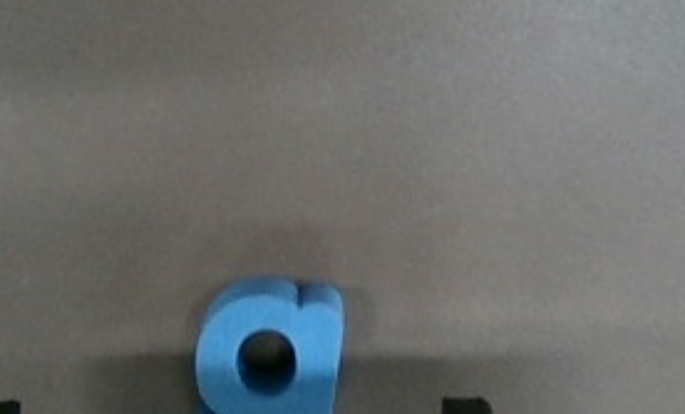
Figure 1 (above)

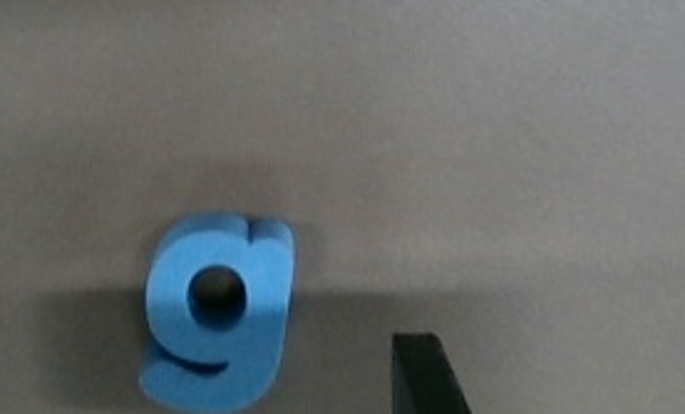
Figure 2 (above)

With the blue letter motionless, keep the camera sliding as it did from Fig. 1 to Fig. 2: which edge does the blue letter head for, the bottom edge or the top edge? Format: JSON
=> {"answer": "the top edge"}
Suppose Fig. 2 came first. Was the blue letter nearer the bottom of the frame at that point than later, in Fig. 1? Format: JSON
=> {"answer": "no"}
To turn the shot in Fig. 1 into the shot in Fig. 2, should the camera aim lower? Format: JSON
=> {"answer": "yes"}
